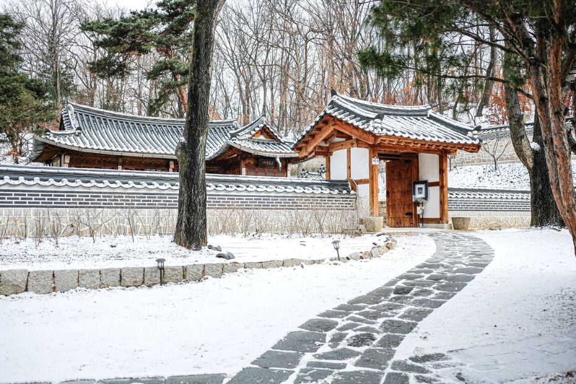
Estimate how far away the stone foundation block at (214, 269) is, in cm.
512.3
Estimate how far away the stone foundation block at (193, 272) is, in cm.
498.0
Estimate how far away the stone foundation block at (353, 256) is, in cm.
635.5
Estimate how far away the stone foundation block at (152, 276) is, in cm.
474.2
